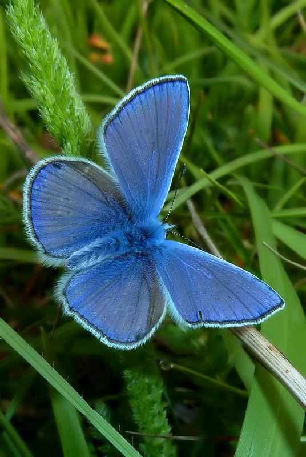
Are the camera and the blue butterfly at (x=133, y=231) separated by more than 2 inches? Yes.
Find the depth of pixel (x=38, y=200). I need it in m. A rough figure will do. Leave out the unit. 0.07
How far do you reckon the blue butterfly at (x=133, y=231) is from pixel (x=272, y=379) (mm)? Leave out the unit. 23
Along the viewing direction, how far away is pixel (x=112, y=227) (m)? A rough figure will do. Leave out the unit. 0.07
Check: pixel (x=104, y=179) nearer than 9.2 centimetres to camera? Yes.
